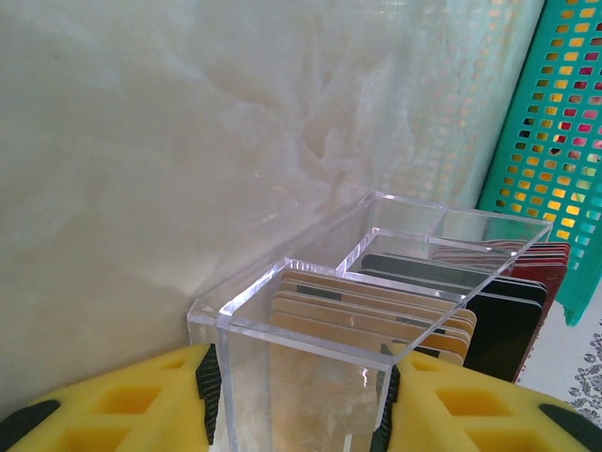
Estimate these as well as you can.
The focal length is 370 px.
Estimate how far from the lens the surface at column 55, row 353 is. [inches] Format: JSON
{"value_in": 2.6}
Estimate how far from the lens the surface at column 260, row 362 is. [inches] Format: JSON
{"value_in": 3.5}
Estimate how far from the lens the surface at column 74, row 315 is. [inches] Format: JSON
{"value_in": 2.7}
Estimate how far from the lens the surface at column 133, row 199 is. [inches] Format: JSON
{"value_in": 2.7}
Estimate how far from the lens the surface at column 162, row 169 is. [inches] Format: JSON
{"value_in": 2.9}
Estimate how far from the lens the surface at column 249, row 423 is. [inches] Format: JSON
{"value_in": 3.9}
